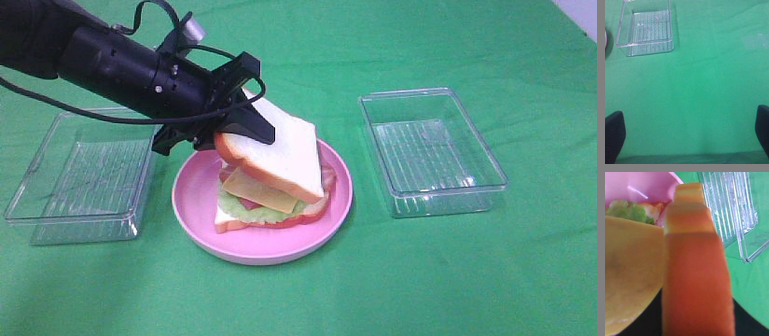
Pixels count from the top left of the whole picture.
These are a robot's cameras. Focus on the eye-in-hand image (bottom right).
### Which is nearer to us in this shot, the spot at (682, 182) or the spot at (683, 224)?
spot at (683, 224)

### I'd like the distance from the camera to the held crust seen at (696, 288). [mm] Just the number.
64

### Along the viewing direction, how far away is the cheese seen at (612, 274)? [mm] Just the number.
154

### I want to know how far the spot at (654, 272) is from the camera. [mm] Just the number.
176

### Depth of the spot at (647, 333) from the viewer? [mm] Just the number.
72

